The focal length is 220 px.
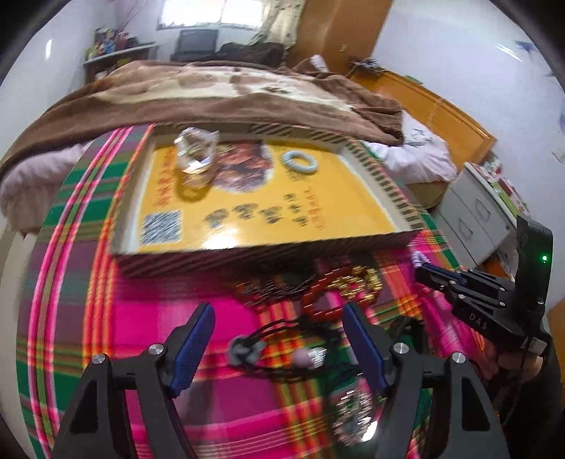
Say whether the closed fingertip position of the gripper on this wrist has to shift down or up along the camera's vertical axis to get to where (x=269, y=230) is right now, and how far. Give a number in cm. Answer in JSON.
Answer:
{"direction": "up", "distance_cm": 5.1}

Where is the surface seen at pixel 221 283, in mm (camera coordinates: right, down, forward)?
(-46, 29, 166)

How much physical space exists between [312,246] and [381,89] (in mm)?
1965

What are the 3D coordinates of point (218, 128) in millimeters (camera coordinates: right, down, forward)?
(-92, -177, 281)

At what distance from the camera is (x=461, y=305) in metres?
0.136

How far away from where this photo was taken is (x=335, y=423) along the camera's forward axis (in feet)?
0.363

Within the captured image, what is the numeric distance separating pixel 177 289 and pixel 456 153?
154.7cm

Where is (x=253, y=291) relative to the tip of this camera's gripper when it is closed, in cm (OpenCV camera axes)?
(-2.0, -0.1, 3.2)

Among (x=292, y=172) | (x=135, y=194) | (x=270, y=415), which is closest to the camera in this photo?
(x=270, y=415)

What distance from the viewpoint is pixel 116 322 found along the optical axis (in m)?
0.121

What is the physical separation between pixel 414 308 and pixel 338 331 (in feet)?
0.336

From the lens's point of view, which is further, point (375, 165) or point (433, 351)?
point (375, 165)

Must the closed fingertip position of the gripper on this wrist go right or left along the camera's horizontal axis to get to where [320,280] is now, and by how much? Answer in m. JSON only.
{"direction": "right", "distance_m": 0.034}

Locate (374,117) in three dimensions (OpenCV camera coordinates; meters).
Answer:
(0.492, -0.673, 0.904)

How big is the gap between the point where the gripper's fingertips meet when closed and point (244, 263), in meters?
0.052

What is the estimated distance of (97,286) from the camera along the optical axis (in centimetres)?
13.1

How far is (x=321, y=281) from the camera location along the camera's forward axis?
0.598 ft

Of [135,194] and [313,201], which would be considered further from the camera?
[313,201]

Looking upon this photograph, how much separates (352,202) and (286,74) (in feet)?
5.630

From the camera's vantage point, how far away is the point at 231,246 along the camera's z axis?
14.7 centimetres

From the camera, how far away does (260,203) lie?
0.743 feet

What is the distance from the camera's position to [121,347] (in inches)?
4.40

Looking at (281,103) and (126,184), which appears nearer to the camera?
(126,184)

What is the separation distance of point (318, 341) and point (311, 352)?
1.9 centimetres

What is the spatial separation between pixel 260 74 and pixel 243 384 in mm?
1642

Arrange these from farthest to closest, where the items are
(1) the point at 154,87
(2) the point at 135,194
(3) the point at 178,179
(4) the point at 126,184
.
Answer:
(1) the point at 154,87
(3) the point at 178,179
(2) the point at 135,194
(4) the point at 126,184

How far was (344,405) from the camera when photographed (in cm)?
12.3
